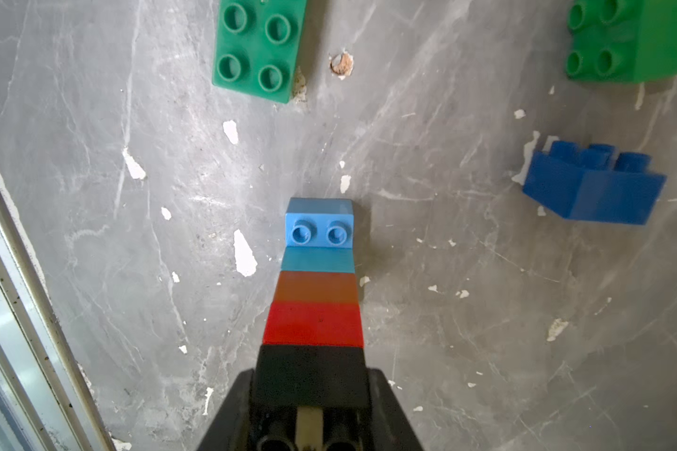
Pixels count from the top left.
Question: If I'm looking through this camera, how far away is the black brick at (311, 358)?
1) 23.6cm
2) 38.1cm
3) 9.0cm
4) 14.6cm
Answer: 3)

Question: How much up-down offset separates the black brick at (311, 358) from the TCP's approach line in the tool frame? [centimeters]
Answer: 1.2cm up

